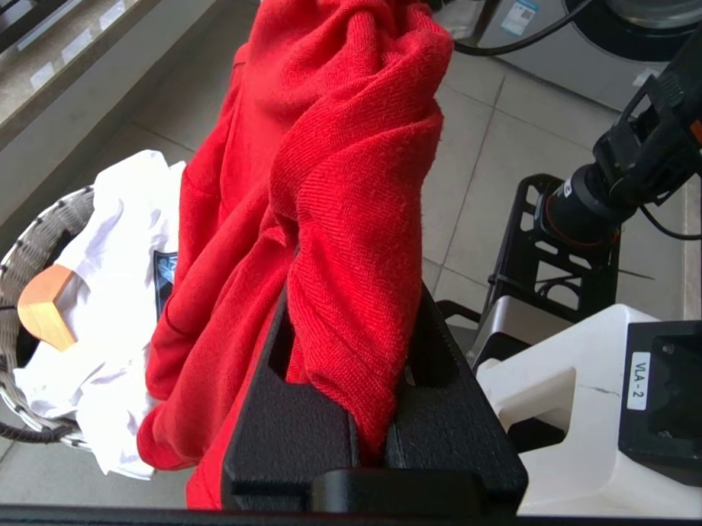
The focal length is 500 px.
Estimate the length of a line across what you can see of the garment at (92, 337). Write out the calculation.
Physical span ≈ 36.5 cm
Edge pixels: (82, 431), (111, 166)
Span in the image = √((111 − 82)² + (431 − 166)²) = 267 px
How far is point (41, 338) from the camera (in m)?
0.617
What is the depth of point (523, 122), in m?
1.463
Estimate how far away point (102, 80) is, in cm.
105.2
